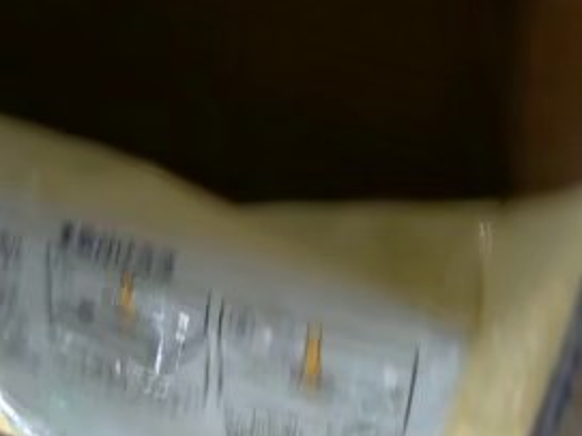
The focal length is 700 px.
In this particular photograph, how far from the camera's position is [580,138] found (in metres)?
0.131

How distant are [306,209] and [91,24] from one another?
0.202 ft

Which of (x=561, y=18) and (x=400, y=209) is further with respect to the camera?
(x=400, y=209)

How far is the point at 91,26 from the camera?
15.6 cm

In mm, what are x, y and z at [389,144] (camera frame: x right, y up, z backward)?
(20, 15, -144)

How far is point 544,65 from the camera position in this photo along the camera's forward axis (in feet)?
0.420

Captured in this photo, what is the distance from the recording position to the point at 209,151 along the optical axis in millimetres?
159

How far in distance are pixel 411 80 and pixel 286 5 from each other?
1.11 inches

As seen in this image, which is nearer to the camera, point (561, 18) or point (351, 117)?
point (561, 18)

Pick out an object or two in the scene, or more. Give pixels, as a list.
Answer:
- packet [179, 344]

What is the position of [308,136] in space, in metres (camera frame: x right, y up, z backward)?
(0.004, 0.017, -0.149)

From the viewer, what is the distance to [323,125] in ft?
0.483

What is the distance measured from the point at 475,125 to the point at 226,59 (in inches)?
2.08

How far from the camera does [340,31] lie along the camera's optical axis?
13.8cm

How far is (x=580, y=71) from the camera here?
0.126 m

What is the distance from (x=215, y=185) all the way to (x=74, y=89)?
0.040 meters

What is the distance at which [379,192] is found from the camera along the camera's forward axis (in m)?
0.149
